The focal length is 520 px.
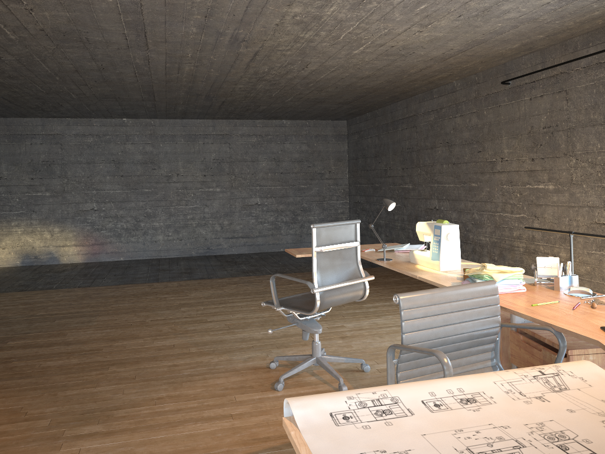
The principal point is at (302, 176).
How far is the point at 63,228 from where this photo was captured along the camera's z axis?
30.5 ft

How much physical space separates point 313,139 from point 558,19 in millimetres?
6619

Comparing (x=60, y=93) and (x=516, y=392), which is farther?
(x=60, y=93)

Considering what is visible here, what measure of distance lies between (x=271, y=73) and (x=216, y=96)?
67.3 inches

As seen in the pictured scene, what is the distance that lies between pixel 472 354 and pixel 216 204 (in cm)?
831

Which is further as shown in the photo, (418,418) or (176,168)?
(176,168)

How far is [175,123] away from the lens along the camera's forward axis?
9834 mm

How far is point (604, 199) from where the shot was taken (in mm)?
4424

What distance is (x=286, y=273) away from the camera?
7.25 meters

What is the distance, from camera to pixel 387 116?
8.73 m

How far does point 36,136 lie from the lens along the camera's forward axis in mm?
9227

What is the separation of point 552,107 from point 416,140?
2803 millimetres

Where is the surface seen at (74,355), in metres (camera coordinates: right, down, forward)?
(-1.72, 1.35, 3.93)

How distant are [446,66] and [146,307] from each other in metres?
4.15

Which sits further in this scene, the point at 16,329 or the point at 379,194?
the point at 379,194

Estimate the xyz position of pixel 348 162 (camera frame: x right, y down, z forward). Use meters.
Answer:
(0.93, -0.29, 10.64)

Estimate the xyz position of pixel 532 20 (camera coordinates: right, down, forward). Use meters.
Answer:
(1.84, -1.24, 4.18)

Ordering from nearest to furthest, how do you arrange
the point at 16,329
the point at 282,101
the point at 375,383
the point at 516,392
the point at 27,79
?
1. the point at 516,392
2. the point at 375,383
3. the point at 16,329
4. the point at 27,79
5. the point at 282,101

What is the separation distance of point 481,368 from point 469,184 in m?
4.62

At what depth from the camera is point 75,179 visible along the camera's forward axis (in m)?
9.38

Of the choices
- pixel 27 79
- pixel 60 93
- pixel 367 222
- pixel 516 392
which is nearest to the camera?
pixel 516 392

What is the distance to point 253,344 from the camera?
13.4 feet

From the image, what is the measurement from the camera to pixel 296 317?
10.9 feet
